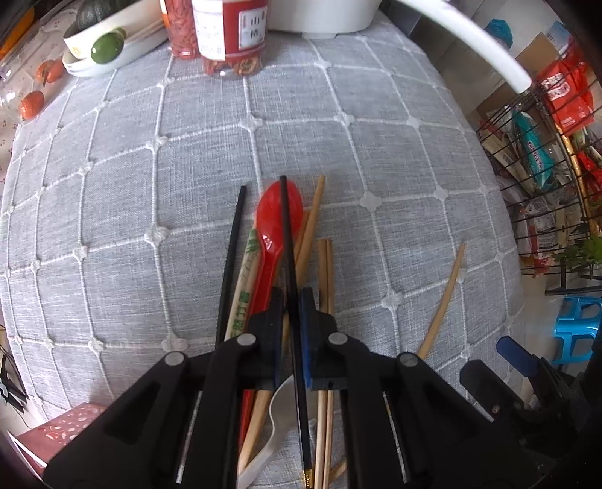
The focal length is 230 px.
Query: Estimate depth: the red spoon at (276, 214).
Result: I'd say 0.129 m.
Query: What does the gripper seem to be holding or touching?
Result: The black gripper is over a group of chopsticks and spoons, but it's hard to tell from this view whether it is actually gripping any of them.
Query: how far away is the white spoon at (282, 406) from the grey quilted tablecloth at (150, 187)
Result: ~0.166 m
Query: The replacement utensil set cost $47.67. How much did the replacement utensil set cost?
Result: The replacement utensil set cost $47.67.
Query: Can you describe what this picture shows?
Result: A black gripper reaches over a grey cloth with a grid pattern where chopsticks and spoons lie, with jars and a bowl at the far edge and a wire rack of packets off to the right.
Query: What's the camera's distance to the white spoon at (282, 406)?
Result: Its depth is about 0.116 m.
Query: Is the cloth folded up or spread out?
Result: The cloth is spread out flat over the surface.
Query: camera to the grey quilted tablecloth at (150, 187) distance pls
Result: 0.133 m from the camera.
